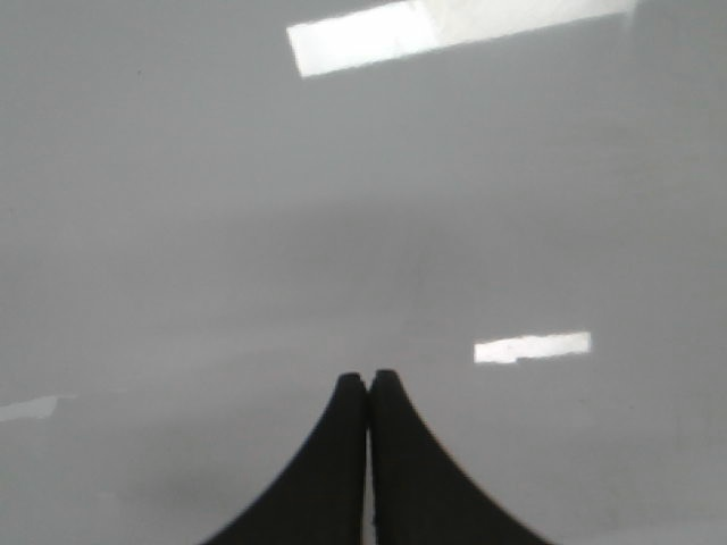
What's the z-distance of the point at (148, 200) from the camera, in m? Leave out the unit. 0.189
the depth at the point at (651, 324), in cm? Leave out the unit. 16.8
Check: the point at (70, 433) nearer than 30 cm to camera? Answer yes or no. Yes.
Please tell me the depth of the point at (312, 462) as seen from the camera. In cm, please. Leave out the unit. 8.0
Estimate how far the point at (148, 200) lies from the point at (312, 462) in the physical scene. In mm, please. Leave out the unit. 137
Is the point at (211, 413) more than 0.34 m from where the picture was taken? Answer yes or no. No.
